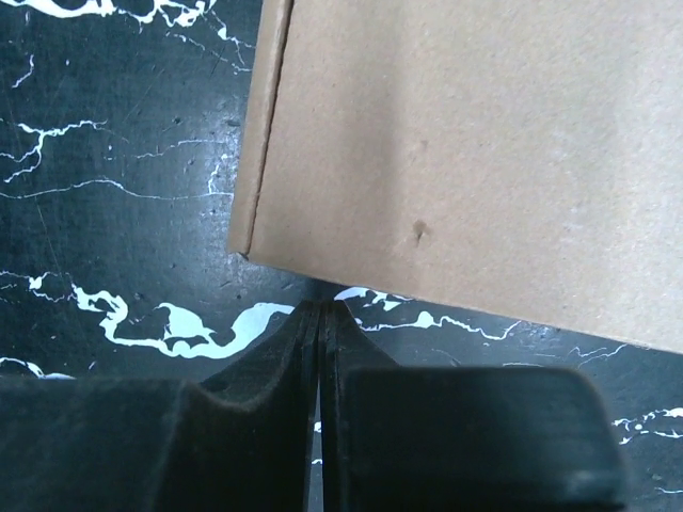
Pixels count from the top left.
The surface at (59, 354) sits one hundred seventy-two millimetres from the camera.
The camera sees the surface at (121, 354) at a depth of one hundred seventy-two millimetres.
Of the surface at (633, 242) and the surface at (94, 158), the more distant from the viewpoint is the surface at (94, 158).
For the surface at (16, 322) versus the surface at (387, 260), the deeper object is the surface at (16, 322).
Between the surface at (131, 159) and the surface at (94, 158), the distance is fourteen millimetres.
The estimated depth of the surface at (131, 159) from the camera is one hundred fifty-five millimetres.
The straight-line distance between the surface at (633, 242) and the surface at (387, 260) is fifty-nine millimetres.
